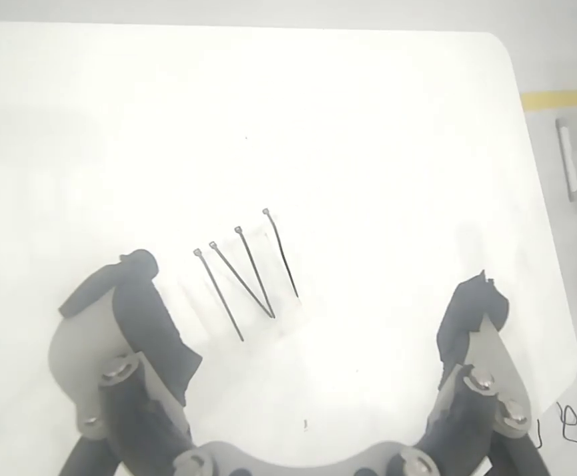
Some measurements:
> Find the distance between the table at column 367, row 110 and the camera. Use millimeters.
About 366 millimeters from the camera.
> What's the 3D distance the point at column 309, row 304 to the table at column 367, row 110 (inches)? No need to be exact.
The distance is about 9 inches.
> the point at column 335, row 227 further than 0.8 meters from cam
No.
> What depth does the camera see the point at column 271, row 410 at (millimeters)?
Close to 269 millimeters.
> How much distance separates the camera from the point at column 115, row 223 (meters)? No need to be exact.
It's 0.25 meters away.
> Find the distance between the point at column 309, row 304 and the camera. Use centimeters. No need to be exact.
Estimated at 30 centimeters.
